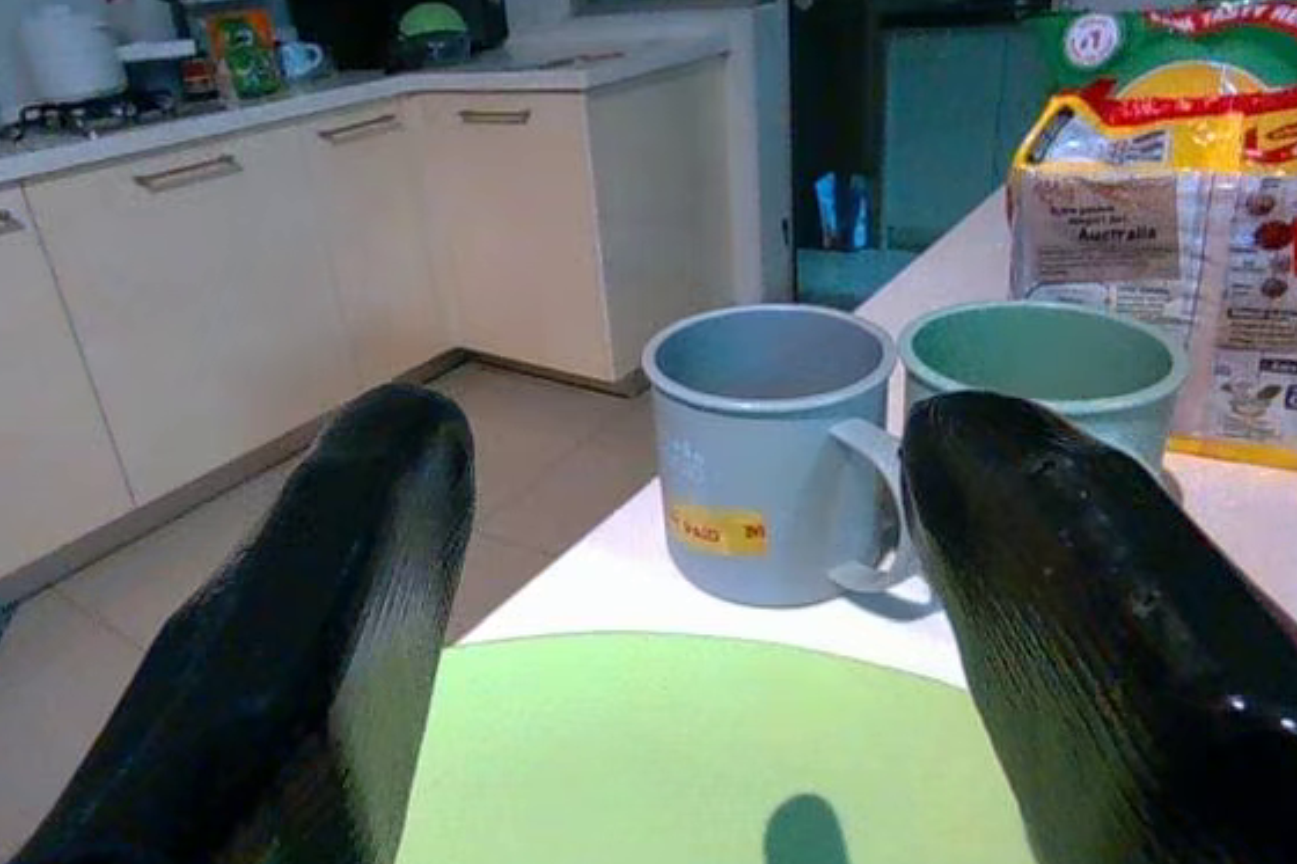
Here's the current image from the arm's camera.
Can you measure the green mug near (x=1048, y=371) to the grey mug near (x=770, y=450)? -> roughly 11.5 centimetres
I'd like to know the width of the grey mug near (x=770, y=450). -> roughly 6.6 centimetres
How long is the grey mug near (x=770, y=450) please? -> roughly 10.7 centimetres
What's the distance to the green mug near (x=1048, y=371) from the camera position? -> roughly 32.8 centimetres
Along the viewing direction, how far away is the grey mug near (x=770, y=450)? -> roughly 28.4 centimetres
